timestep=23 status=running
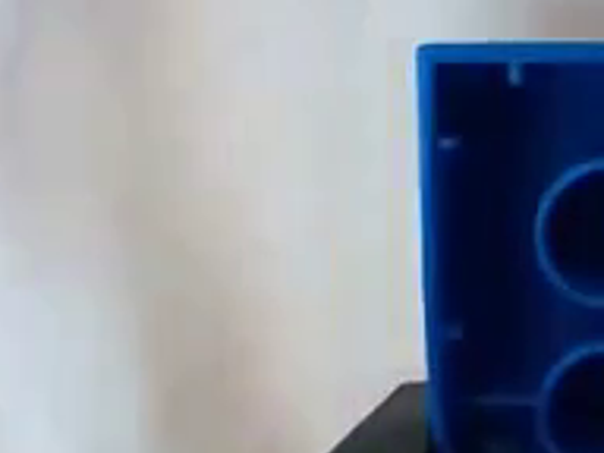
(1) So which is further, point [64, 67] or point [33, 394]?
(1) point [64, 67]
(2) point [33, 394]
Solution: (2)
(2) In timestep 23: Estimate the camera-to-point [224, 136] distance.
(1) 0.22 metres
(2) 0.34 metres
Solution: (1)
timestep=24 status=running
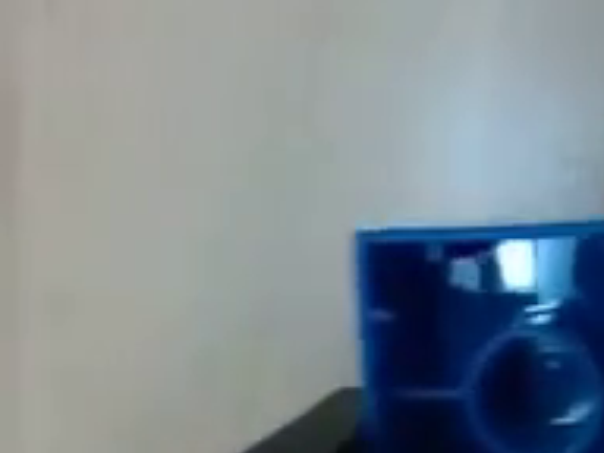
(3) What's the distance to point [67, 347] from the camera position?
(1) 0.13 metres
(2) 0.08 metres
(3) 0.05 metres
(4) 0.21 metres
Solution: (1)
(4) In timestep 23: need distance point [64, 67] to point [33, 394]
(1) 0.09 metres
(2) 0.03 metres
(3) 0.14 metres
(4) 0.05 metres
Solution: (1)
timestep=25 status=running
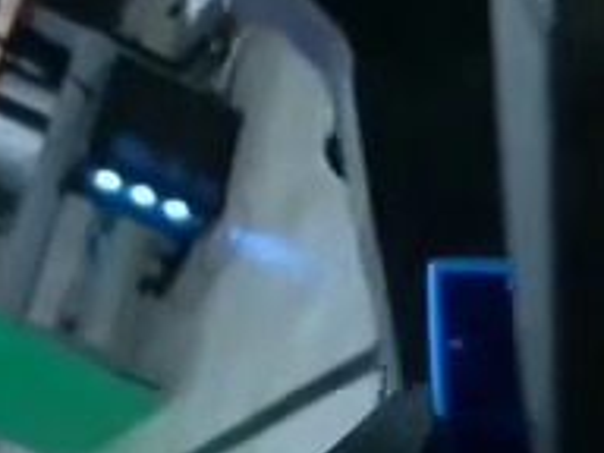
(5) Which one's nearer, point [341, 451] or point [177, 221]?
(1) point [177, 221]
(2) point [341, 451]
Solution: (2)
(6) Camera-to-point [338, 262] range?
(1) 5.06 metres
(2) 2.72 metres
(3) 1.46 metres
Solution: (2)
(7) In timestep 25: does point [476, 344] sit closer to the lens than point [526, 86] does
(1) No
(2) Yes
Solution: (1)
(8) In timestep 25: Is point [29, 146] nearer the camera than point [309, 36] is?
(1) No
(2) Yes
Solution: (1)
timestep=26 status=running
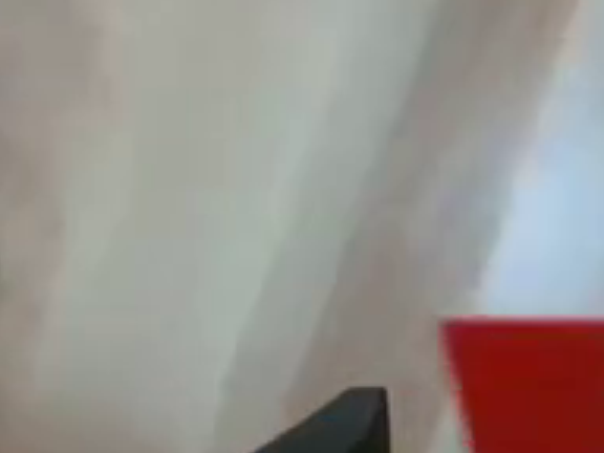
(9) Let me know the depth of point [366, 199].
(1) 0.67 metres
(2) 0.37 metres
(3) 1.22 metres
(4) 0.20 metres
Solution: (4)
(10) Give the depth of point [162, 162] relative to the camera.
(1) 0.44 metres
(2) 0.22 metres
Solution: (2)
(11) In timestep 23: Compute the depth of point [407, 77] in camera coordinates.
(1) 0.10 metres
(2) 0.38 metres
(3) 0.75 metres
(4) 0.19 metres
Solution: (4)
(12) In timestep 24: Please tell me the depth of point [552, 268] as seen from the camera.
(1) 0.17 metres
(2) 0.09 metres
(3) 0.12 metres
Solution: (2)
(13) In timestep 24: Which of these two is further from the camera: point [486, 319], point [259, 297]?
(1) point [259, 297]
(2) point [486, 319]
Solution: (1)
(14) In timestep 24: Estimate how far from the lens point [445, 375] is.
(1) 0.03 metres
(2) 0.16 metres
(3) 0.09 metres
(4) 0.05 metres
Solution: (3)
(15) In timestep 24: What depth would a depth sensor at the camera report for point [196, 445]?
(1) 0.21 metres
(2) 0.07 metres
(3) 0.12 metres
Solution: (3)
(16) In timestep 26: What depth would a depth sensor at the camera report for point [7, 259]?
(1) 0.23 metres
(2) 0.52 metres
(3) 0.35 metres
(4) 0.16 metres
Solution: (1)
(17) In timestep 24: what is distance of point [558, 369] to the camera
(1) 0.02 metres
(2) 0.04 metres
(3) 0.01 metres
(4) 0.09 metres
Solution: (4)
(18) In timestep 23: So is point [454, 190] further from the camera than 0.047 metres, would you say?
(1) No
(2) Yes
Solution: (2)
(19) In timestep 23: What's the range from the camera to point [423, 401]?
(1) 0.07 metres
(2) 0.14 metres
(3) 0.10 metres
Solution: (3)
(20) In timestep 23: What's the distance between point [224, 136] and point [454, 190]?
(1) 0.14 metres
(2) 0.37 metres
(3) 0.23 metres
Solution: (1)
